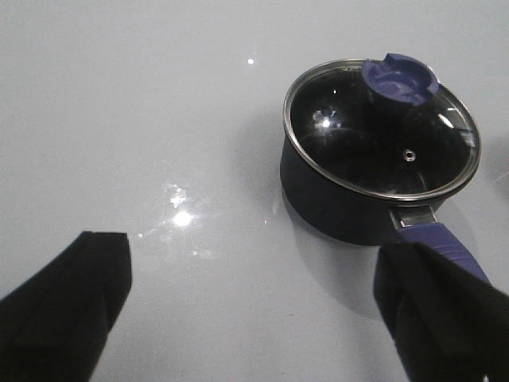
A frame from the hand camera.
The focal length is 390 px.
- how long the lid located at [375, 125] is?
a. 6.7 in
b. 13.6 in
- a
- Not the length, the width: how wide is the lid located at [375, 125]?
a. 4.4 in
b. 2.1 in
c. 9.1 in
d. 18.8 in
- a
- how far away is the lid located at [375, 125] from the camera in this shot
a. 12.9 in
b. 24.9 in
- a
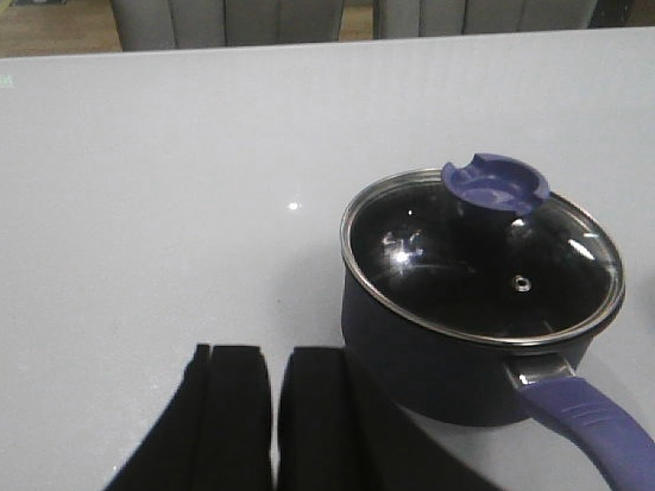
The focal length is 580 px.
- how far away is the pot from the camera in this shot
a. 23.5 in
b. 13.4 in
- b
